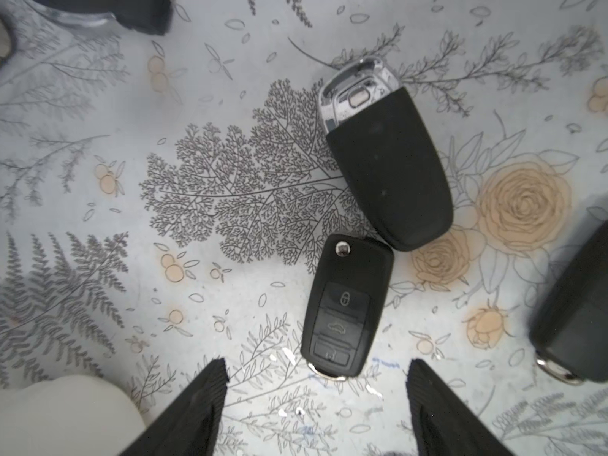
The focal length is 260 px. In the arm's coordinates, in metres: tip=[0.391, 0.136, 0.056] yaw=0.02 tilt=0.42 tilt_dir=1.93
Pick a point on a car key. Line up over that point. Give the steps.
Car key: pixel (346, 304)
Spot straight below the gripper: (325, 340)
Gap right in the image ≈ 0.009 m
Gap up in the image ≈ 0.017 m
Image right, in the arm's axes = (cos(yaw), sin(yaw)) = (cos(0.02), sin(0.02)) = (1.000, 0.020)
Image up, in the arm's axes = (-sin(yaw), cos(yaw)) = (-0.020, 1.000)
Move = gap right * image right + gap up * image up = 0.009 * (1.000, 0.020) + 0.017 * (-0.020, 1.000) = (0.009, 0.017) m
Target = tip + move = (0.391, 0.136) + (0.009, 0.017) = (0.400, 0.153) m
Length of the move = sqrt(0.009^2 + 0.017^2) = 0.019 m
Already lined up (within 0.02 m)? 0.019 < 0.02, so yes
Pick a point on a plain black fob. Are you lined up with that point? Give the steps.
Plain black fob: pixel (390, 169)
Spot straight below the gripper: (325, 340)
Gap right in the image ≈ 0.027 m
Gap up in the image ≈ 0.072 m
Image right, in the arm's axes = (cos(yaw), sin(yaw)) = (cos(0.02), sin(0.02)) = (1.000, 0.020)
Image up, in the arm's axes = (-sin(yaw), cos(yaw)) = (-0.020, 1.000)
Move = gap right * image right + gap up * image up = 0.027 * (1.000, 0.020) + 0.072 * (-0.020, 1.000) = (0.026, 0.073) m
Target = tip + move = (0.391, 0.136) + (0.026, 0.073) = (0.417, 0.209) m
Length of the move = sqrt(0.026^2 + 0.073^2) = 0.077 m
Lined up (within 0.02 m)? 0.077 >= 0.02, so no
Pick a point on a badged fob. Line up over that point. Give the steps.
Badged fob: pixel (607, 304)
Spot straight below the gripper: (325, 340)
Gap right in the image ≈ 0.114 m
Gap up in the image ≈ 0.022 m
Image right, in the arm's axes = (cos(yaw), sin(yaw)) = (cos(0.02), sin(0.02)) = (1.000, 0.020)
Image up, in the arm's axes = (-sin(yaw), cos(yaw)) = (-0.020, 1.000)
Move = gap right * image right + gap up * image up = 0.114 * (1.000, 0.020) + 0.022 * (-0.020, 1.000) = (0.114, 0.024) m
Target = tip + move = (0.391, 0.136) + (0.114, 0.024) = (0.505, 0.160) m
Length of the move = sqrt(0.114^2 + 0.024^2) = 0.116 m
Already lined up (within 0.02 m)? 0.116 >= 0.02, so no
